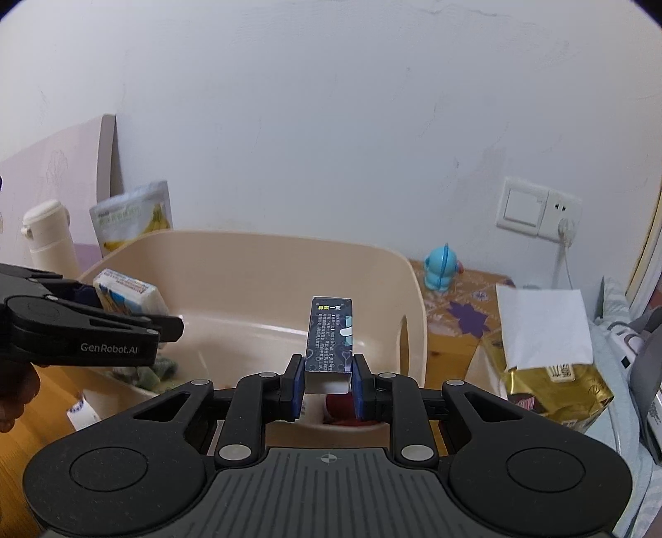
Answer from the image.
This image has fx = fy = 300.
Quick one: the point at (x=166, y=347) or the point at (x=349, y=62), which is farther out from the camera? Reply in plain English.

Of the two, the point at (x=349, y=62) and the point at (x=166, y=347), the farther is the point at (x=349, y=62).

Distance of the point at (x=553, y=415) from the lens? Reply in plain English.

The estimated depth of the point at (x=553, y=415) from the camera is 0.189 m.

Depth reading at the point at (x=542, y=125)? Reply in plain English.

The distance between the camera and the point at (x=542, y=125) comes out to 0.362 m.

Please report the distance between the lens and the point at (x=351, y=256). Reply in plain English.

Seen from the camera, the point at (x=351, y=256) lies at a depth of 0.300 m.

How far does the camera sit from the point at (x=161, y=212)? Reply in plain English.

The scene depth at the point at (x=161, y=212) is 0.405 m.

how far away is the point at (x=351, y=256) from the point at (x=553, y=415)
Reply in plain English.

The estimated distance from the point at (x=351, y=256) to the point at (x=553, y=415) is 0.238 m.

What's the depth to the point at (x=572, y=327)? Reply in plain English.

The camera is separated from the point at (x=572, y=327) by 0.242 m.

